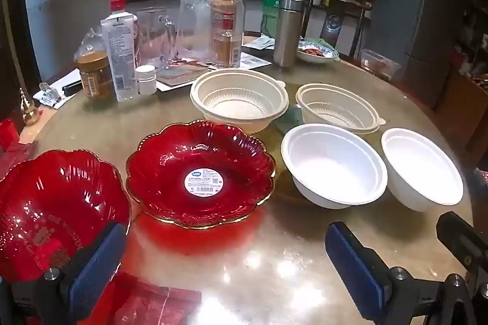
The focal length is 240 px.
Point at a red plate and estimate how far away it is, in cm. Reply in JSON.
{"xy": [201, 173], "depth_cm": 27.7}
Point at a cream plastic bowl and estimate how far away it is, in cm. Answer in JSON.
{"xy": [246, 100], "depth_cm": 40.0}
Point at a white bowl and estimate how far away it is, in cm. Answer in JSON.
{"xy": [338, 171], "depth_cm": 28.7}
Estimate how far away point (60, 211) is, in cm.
21.3
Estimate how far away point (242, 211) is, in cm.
21.1
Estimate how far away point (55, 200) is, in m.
0.215
